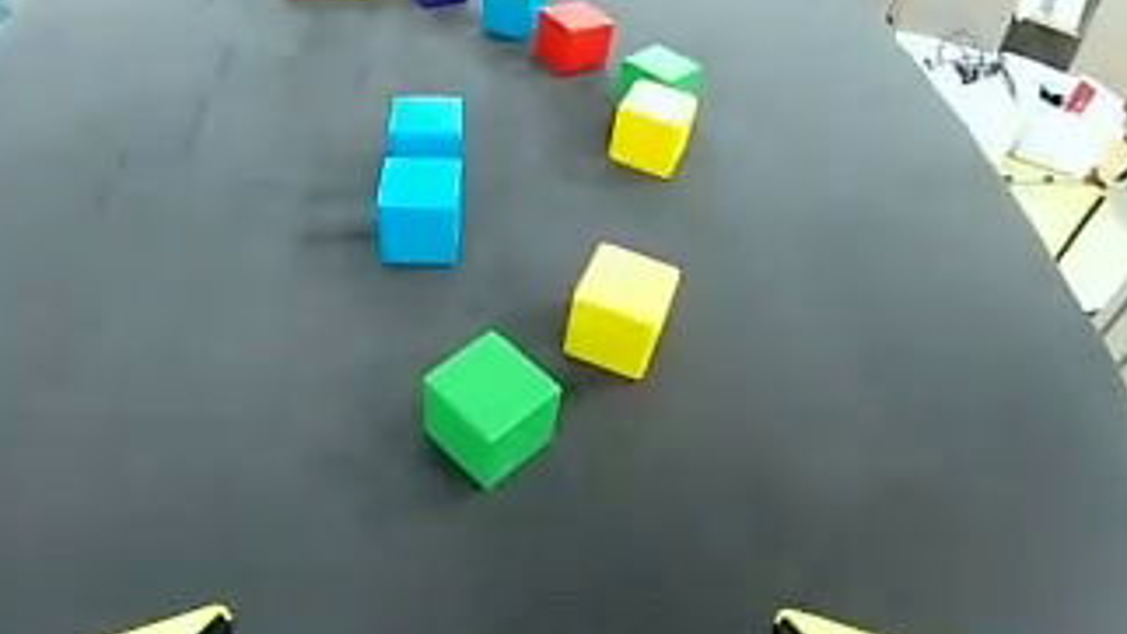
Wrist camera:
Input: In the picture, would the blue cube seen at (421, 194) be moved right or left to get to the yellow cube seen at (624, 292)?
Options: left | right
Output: right
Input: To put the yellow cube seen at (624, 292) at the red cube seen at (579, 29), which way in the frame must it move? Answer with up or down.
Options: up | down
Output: up
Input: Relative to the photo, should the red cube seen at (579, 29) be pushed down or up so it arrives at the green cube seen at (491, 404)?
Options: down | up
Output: down
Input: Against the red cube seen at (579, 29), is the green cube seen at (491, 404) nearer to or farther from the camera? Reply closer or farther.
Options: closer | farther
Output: closer
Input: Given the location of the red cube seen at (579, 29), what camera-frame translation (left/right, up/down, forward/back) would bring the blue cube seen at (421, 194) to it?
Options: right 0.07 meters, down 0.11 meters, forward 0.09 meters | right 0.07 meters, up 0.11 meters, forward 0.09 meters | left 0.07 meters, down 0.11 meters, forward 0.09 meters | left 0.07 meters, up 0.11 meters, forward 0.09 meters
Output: right 0.07 meters, up 0.11 meters, forward 0.09 meters
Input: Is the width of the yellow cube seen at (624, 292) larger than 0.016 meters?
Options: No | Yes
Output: Yes
